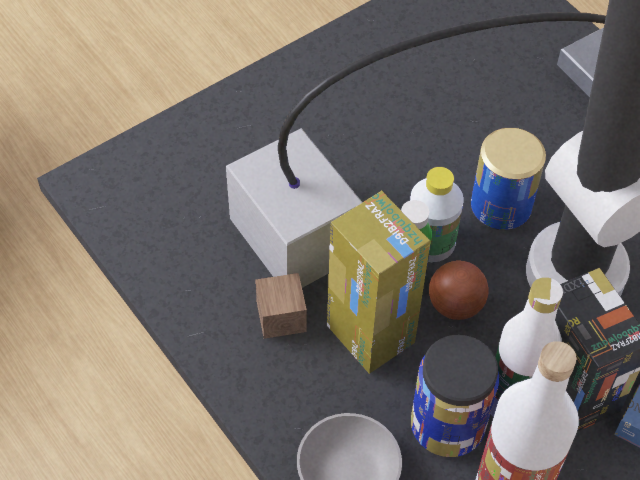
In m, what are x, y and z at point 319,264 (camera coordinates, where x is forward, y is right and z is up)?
(1.436, -0.001, -0.028)

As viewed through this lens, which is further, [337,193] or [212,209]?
[212,209]

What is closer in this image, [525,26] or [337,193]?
[337,193]

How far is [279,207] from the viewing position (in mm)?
1388

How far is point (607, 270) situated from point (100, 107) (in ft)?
4.687

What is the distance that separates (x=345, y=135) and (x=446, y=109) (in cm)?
13.7

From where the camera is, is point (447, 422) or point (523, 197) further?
point (523, 197)

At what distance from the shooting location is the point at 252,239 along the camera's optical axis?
1.465 meters

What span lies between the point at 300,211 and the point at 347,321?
0.433 feet

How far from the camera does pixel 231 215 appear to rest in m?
1.495

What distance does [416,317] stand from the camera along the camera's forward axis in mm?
1366

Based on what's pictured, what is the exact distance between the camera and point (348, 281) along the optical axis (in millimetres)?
1300

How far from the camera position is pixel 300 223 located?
1376mm

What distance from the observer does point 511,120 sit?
5.249ft

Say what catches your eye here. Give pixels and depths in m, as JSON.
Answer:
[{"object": "bottle", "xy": [533, 422], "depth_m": 1.125}, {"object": "cube", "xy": [281, 305], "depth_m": 1.386}]

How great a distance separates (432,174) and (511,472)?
361 mm

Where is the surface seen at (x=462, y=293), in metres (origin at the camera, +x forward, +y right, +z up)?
(1.385, 0.157, -0.059)

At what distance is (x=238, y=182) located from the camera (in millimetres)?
1408
